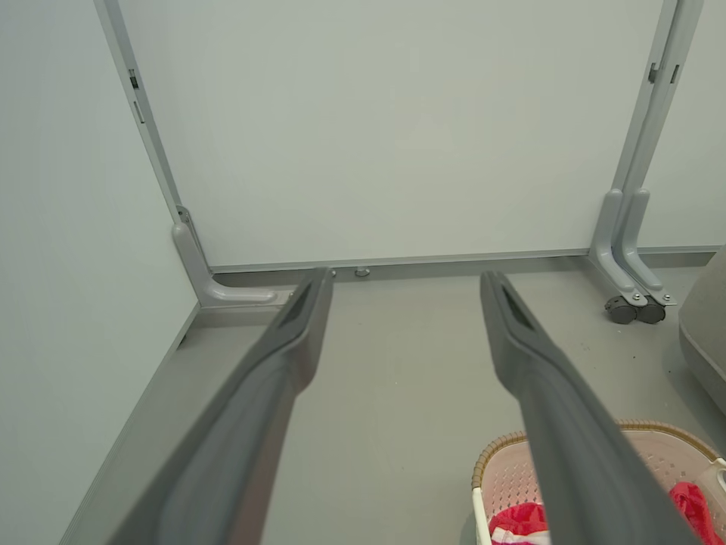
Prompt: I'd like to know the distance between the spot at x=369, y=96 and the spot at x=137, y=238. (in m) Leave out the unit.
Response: 0.468

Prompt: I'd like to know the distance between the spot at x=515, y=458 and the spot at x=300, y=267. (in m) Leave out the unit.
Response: 0.621

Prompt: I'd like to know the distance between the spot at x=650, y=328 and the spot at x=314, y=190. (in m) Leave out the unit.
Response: 0.786

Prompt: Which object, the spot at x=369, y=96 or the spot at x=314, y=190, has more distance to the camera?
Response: spot at x=314, y=190

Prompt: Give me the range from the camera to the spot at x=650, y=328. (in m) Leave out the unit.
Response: 0.744

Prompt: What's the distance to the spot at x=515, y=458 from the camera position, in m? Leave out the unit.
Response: 0.441

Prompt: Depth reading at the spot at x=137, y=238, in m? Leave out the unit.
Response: 0.607

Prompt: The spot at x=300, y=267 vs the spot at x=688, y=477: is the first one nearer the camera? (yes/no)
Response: No

